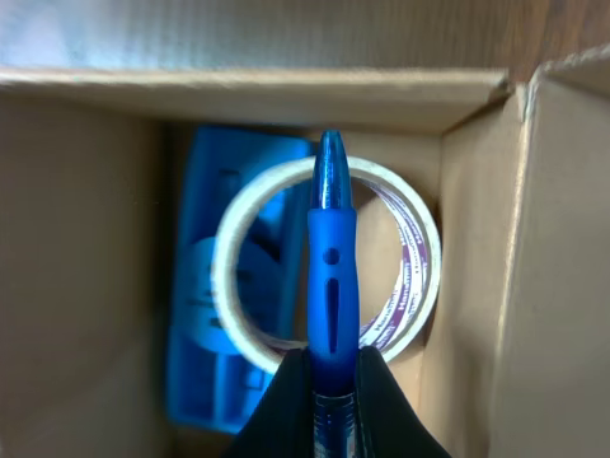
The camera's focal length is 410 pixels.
[request] How far is the spot at pixel <268, 122> from me, looking through this camera?
(1) 34.9 centimeters
(2) 17.4 centimeters
(3) 24.7 centimeters
[reply] (2) 17.4 centimeters
[request] How far is the spot at pixel <130, 406> from me, looking through this camera?
(1) 18.6 centimeters
(2) 80.1 centimeters
(3) 38.6 centimeters
(4) 8.9 centimeters
[reply] (1) 18.6 centimeters
[request] How far is the spot at pixel <372, 342> from me, looking through this camera?
(1) 37.5 centimeters
(2) 17.8 centimeters
[reply] (2) 17.8 centimeters
[request] How far is the spot at pixel <515, 372> from me, looking through this camera?
(1) 4.7 centimeters
(2) 2.2 centimeters
(3) 9.7 centimeters
[reply] (3) 9.7 centimeters
[request] How far is the spot at pixel <540, 269> from me, looking through this camera?
(1) 9.5 centimeters
(2) 2.0 centimeters
(3) 0.9 centimeters
(4) 4.4 centimeters
[reply] (1) 9.5 centimeters
[request] How far is the spot at pixel <170, 425> from me, looking through this camera?
(1) 22.2 centimeters
(2) 113.3 centimeters
(3) 38.2 centimeters
(4) 65.8 centimeters
[reply] (1) 22.2 centimeters
[request] what's the real distance the spot at pixel <170, 425> to the spot at pixel <372, 342>
(1) 12.2 centimeters
(2) 24.7 centimeters
[reply] (1) 12.2 centimeters
[request] what depth is the spot at pixel <34, 316> at
(1) 13.8 centimeters
(2) 7.6 centimeters
[reply] (1) 13.8 centimeters
